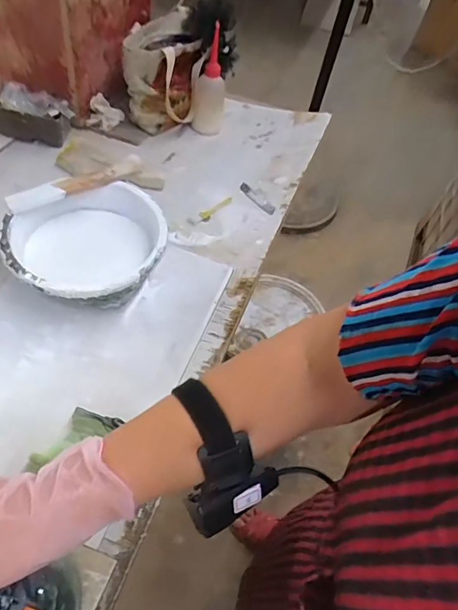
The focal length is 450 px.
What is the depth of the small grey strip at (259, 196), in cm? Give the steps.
Endpoints: (241, 183), (273, 213)
Real size ≈ 8.0 cm
Size in pixels = √((273 − 241)² + (213 − 183)²) = 44 px
Depth = focal length × real size / size in pixels = 450 × 8.0 / 44 = 81.8 cm
